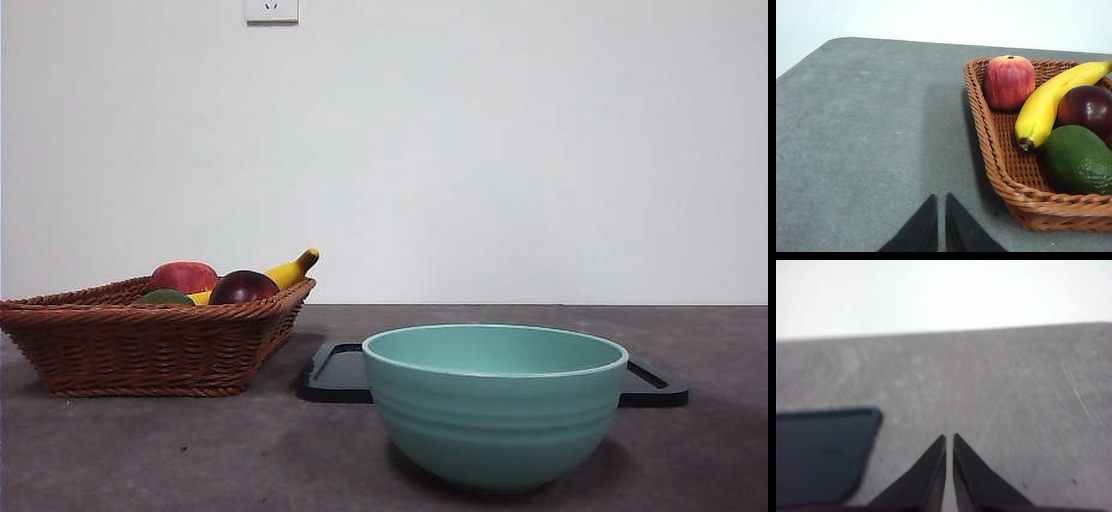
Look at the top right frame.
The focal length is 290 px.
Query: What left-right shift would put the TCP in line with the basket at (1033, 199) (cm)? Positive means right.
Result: 6.3
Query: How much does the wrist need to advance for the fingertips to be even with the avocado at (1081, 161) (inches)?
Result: 4.8
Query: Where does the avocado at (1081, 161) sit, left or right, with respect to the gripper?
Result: right
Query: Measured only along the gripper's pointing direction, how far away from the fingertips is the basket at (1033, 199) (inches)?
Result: 2.7
